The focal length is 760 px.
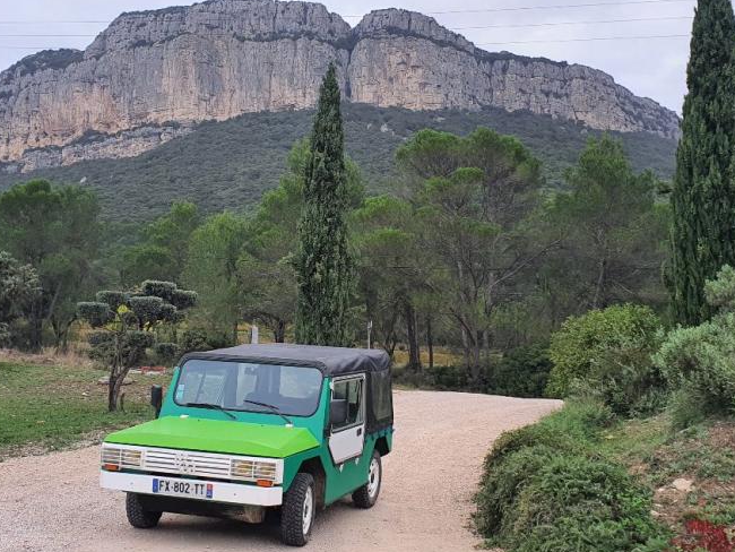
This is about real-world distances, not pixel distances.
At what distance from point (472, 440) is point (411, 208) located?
19.2 metres

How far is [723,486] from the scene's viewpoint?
6.28 m

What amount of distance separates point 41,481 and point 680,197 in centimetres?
1231

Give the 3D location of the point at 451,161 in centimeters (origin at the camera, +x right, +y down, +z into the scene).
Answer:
(366, -499, 3284)

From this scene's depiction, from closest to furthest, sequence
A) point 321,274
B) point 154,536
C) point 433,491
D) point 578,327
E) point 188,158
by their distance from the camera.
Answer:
point 154,536 < point 433,491 < point 578,327 < point 321,274 < point 188,158

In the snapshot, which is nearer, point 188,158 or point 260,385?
point 260,385

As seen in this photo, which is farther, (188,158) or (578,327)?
(188,158)

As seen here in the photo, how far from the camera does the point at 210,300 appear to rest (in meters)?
36.3

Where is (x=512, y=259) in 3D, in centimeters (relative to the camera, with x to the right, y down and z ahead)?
(627, -71, 3257)

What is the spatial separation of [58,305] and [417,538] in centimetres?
3444

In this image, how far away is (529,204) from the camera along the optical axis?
108ft

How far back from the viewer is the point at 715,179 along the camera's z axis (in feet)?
47.4

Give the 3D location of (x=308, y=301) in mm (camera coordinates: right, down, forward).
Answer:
(-1827, 783, 23315)

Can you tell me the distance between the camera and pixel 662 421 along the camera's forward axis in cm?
1018

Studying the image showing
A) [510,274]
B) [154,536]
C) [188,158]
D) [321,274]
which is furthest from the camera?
[188,158]

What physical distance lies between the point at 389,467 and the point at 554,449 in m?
3.68

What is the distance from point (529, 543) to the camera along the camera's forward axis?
19.5ft

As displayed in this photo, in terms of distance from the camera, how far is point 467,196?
3119 centimetres

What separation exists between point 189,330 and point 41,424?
69.5 ft

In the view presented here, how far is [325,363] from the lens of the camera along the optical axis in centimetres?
718

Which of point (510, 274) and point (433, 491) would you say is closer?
point (433, 491)

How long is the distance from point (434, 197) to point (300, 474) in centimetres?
2591

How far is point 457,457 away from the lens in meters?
12.1
